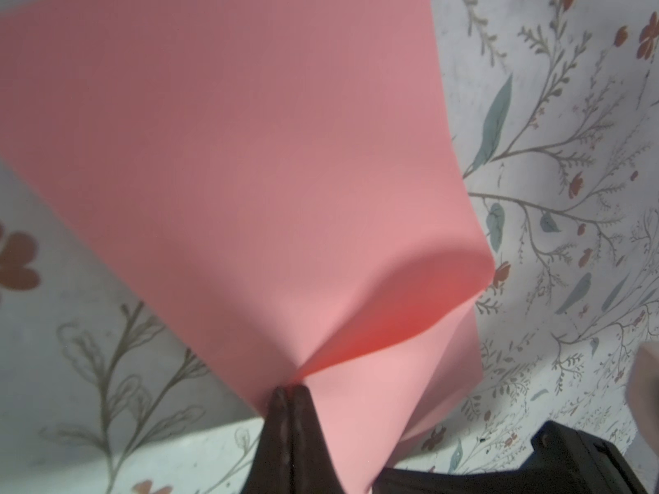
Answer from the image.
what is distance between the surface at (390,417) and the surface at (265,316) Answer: 88 mm
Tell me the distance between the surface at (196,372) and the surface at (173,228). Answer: 41 mm
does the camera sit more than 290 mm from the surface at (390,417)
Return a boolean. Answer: false
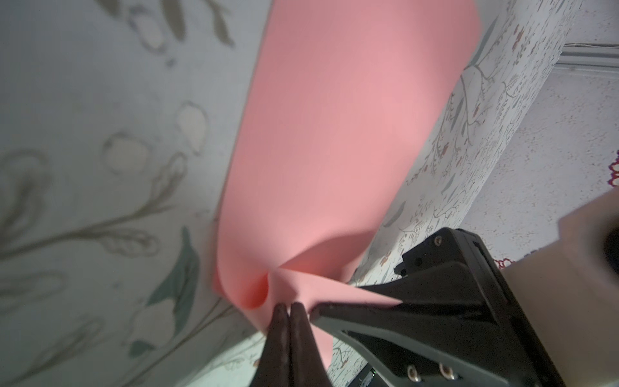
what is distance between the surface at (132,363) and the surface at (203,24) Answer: 75 mm
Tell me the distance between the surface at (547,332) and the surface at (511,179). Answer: 658 mm
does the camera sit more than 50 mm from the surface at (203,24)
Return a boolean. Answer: false
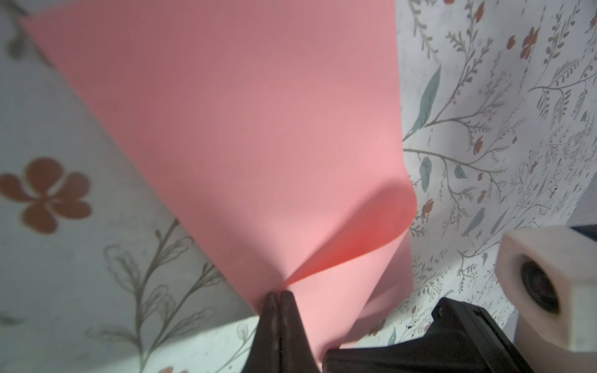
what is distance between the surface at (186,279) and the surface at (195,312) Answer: 16 mm
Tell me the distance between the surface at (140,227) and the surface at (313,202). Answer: 61 mm
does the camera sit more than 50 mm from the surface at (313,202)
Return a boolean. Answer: true
